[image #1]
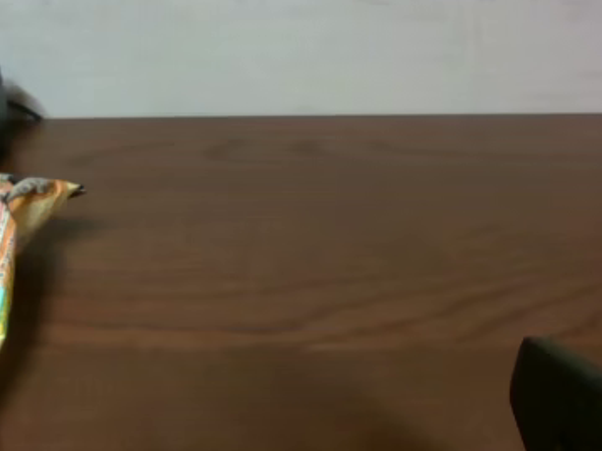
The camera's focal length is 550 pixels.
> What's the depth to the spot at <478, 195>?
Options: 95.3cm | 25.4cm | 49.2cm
49.2cm
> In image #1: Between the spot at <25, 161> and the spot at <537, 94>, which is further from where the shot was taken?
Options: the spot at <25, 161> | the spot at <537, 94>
the spot at <537, 94>
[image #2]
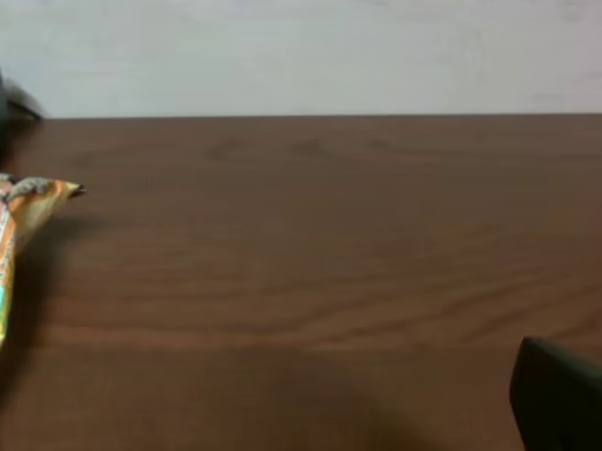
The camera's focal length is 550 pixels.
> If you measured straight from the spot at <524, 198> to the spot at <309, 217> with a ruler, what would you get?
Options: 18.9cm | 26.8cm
18.9cm
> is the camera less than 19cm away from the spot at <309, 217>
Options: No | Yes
No
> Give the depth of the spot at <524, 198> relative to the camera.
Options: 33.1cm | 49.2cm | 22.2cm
49.2cm
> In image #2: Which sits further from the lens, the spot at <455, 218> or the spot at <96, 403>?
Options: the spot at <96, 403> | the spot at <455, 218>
the spot at <455, 218>
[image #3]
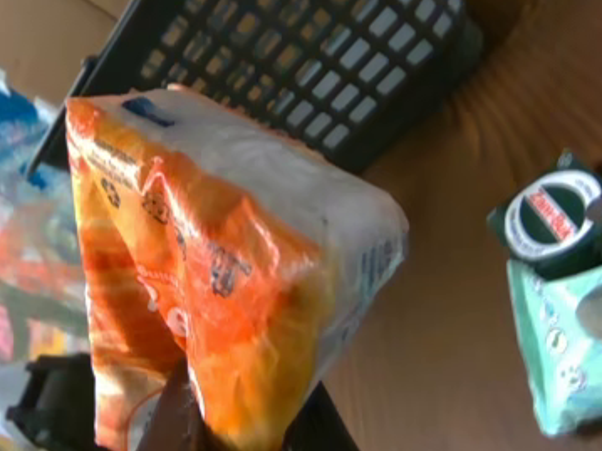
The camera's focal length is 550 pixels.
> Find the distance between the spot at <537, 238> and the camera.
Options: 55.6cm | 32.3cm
32.3cm
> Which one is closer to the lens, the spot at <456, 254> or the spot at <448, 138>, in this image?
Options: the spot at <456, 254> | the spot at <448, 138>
the spot at <456, 254>
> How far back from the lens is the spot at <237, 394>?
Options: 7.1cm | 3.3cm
7.1cm
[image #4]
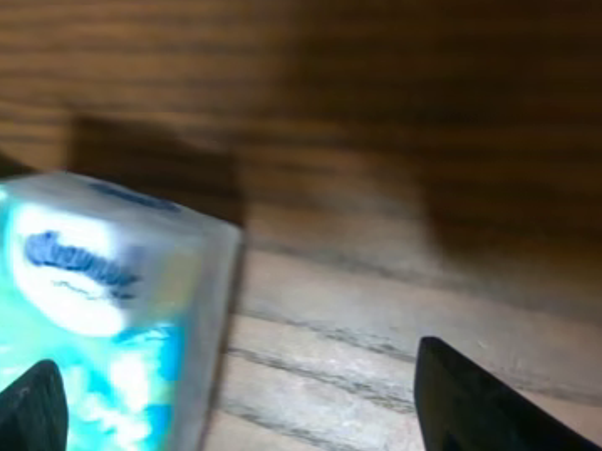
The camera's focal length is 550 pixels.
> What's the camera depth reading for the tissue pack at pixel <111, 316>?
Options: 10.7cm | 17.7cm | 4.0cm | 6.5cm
10.7cm
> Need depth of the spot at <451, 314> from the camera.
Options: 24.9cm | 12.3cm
12.3cm
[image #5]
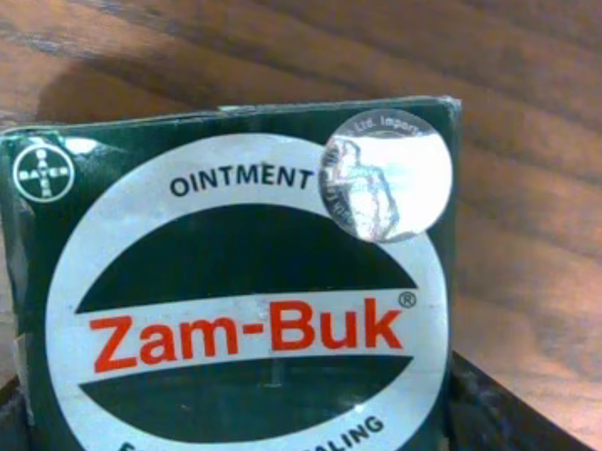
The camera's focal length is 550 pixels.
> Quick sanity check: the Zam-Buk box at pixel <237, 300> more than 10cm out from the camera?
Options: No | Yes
No
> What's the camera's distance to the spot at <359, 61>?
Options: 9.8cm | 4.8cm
9.8cm
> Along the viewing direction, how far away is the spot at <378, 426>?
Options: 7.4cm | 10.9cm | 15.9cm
7.4cm
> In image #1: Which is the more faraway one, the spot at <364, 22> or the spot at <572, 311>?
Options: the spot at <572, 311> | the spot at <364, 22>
the spot at <364, 22>
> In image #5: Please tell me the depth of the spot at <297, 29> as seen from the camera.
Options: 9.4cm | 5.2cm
9.4cm
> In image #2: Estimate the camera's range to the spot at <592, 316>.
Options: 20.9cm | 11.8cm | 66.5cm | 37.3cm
37.3cm
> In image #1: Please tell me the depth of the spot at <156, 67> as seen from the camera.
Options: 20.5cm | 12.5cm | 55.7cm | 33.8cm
55.7cm
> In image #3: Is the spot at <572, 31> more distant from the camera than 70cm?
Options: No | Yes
No
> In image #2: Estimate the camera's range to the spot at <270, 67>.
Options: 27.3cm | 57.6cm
57.6cm
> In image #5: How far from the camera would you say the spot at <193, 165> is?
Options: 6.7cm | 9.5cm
6.7cm
